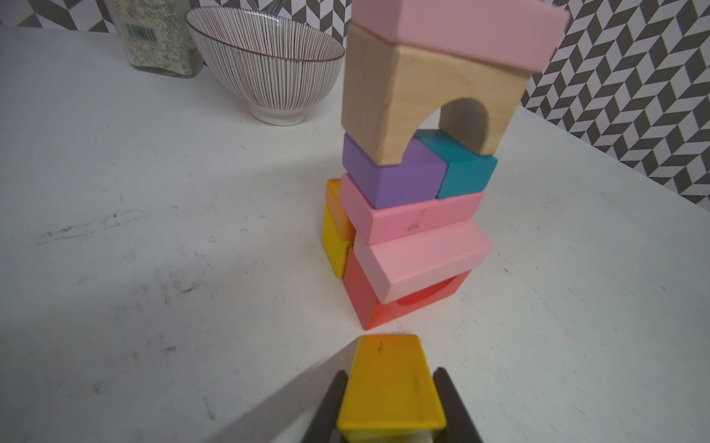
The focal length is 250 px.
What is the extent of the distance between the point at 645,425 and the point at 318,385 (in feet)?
0.54

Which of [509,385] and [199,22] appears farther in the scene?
[199,22]

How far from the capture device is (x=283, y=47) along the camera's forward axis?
9.60 inches

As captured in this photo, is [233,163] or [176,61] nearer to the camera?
[233,163]

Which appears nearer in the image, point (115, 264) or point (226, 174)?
point (115, 264)

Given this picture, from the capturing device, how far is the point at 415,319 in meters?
0.13

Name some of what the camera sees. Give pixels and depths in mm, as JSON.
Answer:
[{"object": "loose yellow block", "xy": [390, 383], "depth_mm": 76}, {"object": "tower", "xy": [419, 214], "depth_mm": 102}]

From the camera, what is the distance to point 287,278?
0.13m

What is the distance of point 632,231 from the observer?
25.9 cm

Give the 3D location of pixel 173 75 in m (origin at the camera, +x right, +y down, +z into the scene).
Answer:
(-0.205, -0.153, 0.242)

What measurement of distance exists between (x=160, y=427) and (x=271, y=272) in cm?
6.7

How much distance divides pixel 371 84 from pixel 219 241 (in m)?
0.12

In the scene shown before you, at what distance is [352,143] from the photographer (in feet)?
0.30

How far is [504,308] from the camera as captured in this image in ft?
0.50

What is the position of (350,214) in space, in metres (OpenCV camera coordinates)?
(-0.014, -0.011, 0.105)

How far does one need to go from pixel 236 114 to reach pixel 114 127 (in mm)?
82

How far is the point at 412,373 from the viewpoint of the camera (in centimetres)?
8.0

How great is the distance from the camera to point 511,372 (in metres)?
0.13
